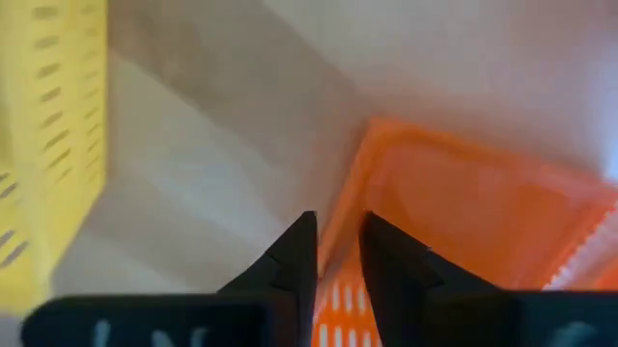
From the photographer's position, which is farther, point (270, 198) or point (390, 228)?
point (270, 198)

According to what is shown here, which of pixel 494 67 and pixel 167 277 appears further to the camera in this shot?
pixel 167 277

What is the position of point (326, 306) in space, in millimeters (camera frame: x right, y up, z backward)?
(8, -63, -144)

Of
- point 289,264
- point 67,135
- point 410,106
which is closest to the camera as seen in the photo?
point 289,264

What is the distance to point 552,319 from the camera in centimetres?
3.2

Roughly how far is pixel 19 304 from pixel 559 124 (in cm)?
20.9

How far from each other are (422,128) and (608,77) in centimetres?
7.3

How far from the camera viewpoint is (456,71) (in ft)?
0.388

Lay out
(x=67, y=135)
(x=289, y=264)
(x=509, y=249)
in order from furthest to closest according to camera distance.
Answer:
(x=509, y=249) → (x=67, y=135) → (x=289, y=264)

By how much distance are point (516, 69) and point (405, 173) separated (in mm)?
58

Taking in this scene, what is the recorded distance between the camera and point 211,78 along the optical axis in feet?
0.392

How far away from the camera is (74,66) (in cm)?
9.6

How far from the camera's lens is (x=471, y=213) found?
5.63 inches

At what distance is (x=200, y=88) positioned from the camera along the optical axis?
0.121 metres

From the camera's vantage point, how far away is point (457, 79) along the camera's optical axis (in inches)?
4.70

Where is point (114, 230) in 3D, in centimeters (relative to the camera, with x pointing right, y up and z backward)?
(-9.7, -3.0, -15.3)

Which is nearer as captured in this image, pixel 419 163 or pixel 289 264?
pixel 289 264

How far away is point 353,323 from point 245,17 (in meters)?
0.138

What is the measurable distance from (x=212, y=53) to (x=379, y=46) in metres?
0.062

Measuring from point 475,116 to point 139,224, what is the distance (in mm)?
162

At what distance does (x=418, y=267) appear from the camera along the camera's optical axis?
63 mm

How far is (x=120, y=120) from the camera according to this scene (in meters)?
0.127

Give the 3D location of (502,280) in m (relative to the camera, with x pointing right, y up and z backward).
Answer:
(0.100, -0.057, -0.157)
